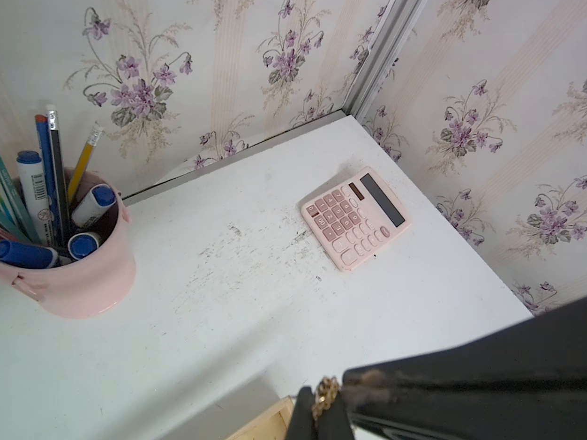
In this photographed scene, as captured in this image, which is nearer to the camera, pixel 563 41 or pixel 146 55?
pixel 146 55

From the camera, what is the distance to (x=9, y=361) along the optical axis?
12.31 inches

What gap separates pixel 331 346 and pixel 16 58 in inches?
15.74

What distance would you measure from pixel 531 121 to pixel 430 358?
21.74 inches

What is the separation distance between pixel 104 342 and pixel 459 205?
61.4cm

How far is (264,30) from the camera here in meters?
0.408

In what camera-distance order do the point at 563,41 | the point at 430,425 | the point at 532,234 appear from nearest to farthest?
the point at 430,425 → the point at 563,41 → the point at 532,234

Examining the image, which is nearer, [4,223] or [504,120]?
[4,223]

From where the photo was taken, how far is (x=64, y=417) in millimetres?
302

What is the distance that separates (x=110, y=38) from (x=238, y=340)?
1.020 feet

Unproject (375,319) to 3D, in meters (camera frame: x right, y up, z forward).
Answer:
(0.116, -0.132, 0.434)

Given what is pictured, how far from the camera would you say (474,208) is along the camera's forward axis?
1.948ft

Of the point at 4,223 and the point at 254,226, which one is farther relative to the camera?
the point at 254,226

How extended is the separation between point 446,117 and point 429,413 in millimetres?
598

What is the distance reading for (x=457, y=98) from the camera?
21.20 inches

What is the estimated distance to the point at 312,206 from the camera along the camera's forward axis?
1.594ft

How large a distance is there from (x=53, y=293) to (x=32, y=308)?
83 mm

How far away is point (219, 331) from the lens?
373 millimetres

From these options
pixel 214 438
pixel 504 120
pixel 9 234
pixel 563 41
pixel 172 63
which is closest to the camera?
pixel 9 234

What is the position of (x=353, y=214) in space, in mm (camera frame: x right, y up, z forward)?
(95, 8, 488)

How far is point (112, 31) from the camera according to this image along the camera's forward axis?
0.979 ft

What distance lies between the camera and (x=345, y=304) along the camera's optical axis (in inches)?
17.02

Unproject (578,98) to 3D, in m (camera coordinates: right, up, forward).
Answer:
(0.408, 0.163, 0.416)
